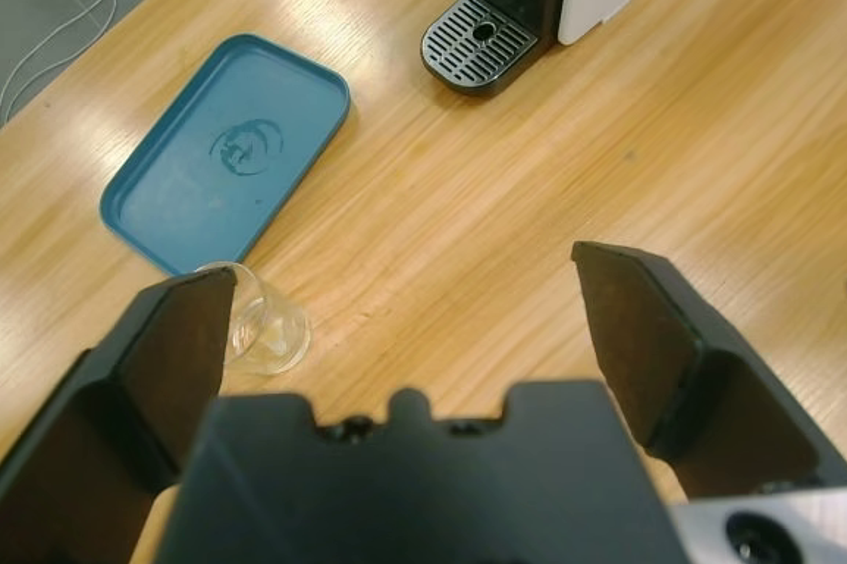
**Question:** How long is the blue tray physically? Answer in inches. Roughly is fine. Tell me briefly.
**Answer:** 9 inches end to end.

